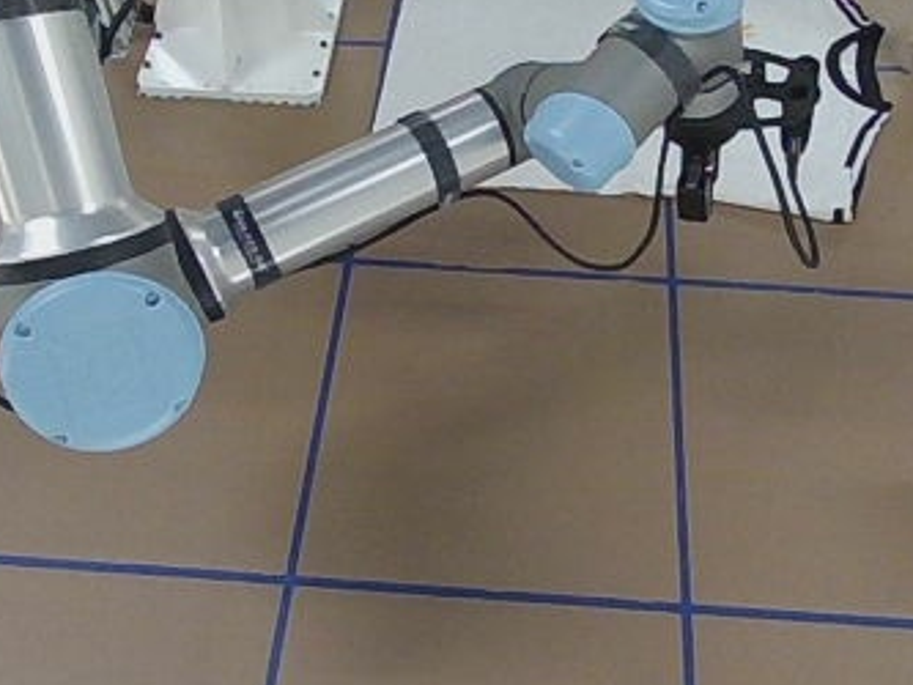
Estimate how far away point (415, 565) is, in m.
1.032
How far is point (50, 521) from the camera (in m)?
1.057
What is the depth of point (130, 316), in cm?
60.1
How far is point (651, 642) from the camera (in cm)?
98.7
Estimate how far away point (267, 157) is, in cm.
135.0
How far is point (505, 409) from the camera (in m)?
1.136
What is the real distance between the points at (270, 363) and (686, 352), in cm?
48.5
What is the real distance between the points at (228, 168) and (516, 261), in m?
0.409
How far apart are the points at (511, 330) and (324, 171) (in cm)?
44.6
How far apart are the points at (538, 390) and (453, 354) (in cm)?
10.9
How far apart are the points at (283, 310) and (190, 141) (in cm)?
32.1
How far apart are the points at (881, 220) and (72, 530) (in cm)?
102.6
